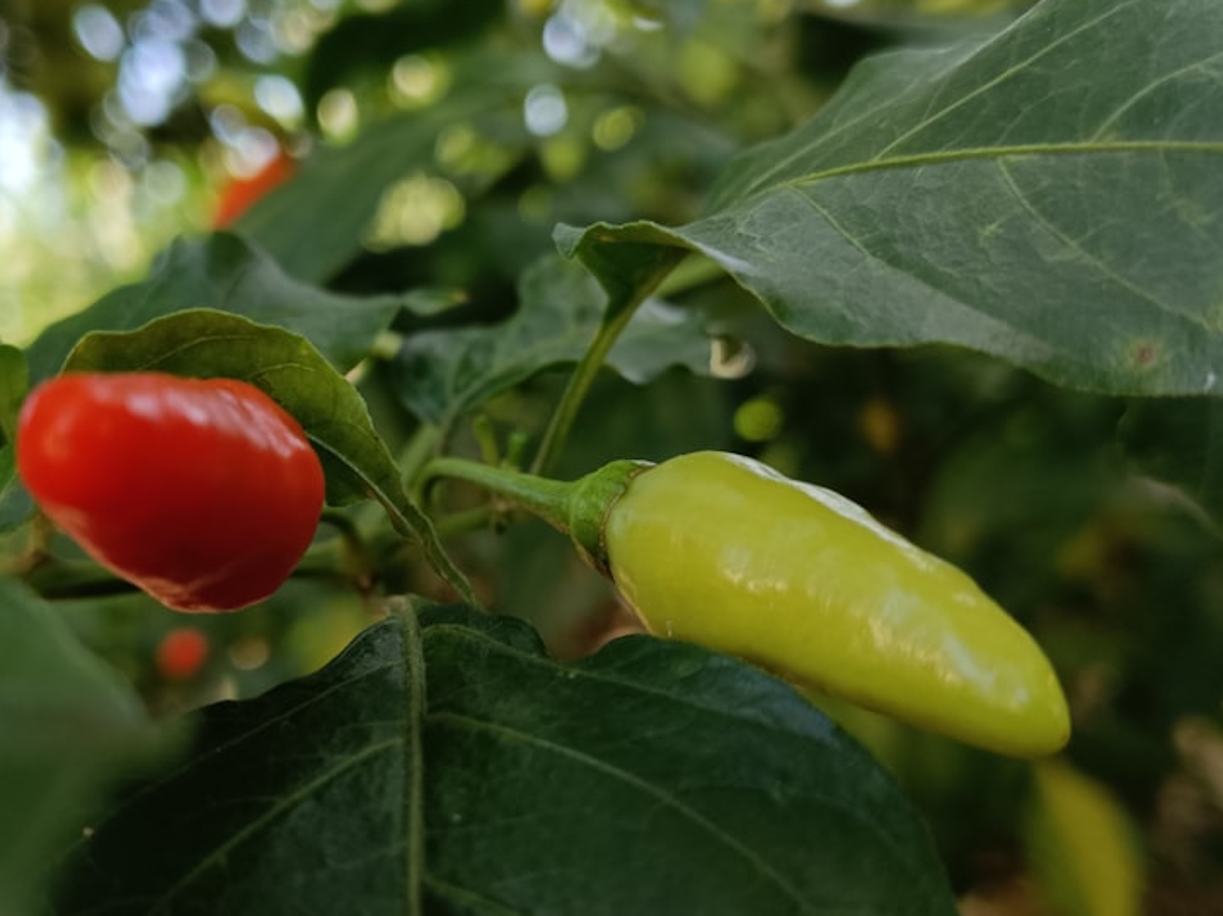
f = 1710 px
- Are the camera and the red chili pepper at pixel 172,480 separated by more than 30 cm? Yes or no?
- No.
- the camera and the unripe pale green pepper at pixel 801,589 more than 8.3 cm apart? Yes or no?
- Yes.
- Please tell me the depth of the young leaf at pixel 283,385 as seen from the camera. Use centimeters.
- The young leaf at pixel 283,385 sits about 13.6 cm away.
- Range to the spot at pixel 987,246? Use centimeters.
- Estimated at 13.2 cm.
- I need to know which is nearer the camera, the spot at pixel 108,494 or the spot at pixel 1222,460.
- The spot at pixel 108,494 is nearer.
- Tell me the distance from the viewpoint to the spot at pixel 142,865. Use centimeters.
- Around 12.2 cm.
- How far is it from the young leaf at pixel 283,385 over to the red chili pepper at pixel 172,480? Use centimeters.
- They're about 2.4 cm apart.
